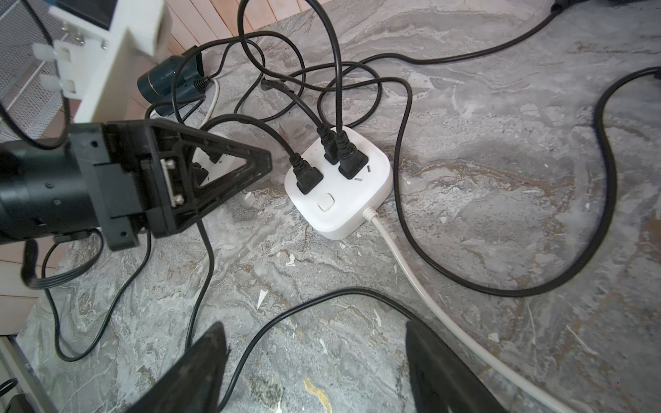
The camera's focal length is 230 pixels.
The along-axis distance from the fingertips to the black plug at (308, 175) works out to 15.7 cm.
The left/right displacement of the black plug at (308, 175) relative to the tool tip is 1.1 cm left.
